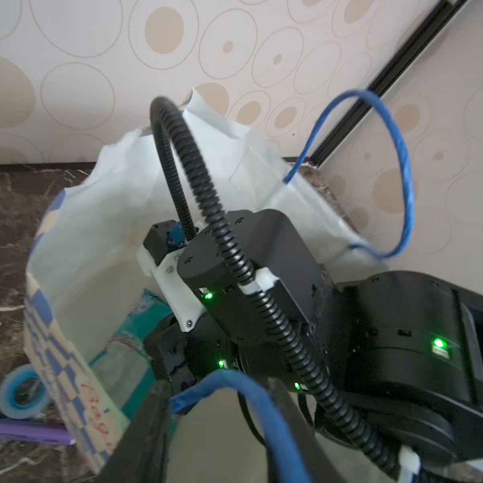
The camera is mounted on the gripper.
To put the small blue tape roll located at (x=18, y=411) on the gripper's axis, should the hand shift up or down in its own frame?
down
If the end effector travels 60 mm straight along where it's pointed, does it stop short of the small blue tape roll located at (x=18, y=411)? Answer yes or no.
yes
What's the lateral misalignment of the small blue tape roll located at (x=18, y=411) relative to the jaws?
left: 206 mm
